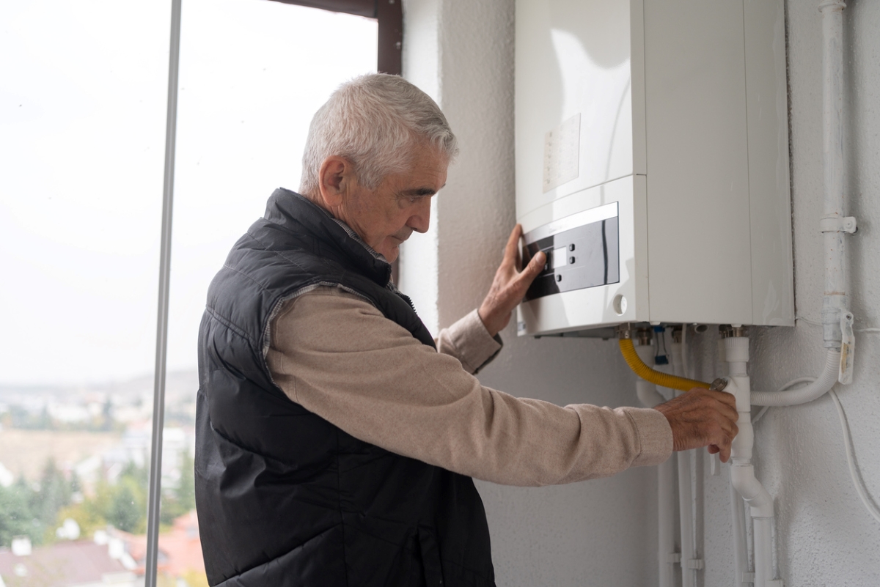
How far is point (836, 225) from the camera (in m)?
0.983
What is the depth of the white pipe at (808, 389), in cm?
102.4
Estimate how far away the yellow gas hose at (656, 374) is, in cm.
112.1
